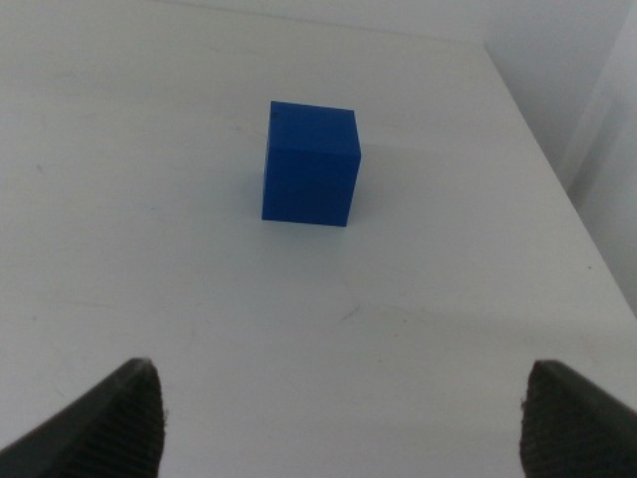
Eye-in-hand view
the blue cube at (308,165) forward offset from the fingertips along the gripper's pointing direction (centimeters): 22.7
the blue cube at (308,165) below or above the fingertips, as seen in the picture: above
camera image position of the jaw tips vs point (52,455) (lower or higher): higher
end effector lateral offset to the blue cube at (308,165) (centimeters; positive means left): 1.1
